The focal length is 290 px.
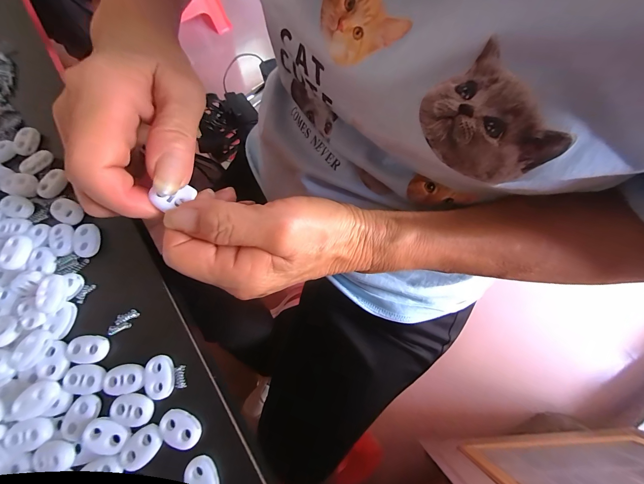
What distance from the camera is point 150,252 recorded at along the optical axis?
192mm

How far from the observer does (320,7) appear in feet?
0.49

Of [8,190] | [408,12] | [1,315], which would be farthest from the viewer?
[8,190]

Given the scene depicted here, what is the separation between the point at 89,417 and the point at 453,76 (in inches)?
9.79

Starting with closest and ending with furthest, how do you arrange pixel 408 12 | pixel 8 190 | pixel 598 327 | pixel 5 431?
pixel 408 12, pixel 5 431, pixel 8 190, pixel 598 327

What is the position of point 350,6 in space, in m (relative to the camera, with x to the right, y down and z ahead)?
(0.014, -0.118, 0.145)

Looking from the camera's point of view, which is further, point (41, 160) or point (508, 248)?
point (41, 160)

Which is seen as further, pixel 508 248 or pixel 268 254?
pixel 508 248

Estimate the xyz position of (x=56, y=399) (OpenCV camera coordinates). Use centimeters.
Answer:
(-14.6, 8.6, 15.9)

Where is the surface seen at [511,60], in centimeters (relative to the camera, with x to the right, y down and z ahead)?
(7.3, -6.9, 11.1)

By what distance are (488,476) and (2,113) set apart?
0.82 m

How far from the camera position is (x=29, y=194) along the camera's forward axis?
0.671 feet

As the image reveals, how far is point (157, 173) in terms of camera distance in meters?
0.14

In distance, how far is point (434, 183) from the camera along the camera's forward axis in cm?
20.4

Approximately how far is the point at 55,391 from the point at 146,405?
0.05m

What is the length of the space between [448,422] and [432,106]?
1.00 metres

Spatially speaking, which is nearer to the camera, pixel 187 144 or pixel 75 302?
pixel 187 144

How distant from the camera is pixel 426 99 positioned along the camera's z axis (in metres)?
0.13

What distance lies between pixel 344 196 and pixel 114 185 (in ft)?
0.49

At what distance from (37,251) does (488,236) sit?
0.29m

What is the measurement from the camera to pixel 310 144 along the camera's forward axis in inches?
9.61

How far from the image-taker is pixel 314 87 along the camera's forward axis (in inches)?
7.78

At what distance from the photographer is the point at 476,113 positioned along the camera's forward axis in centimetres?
12.8
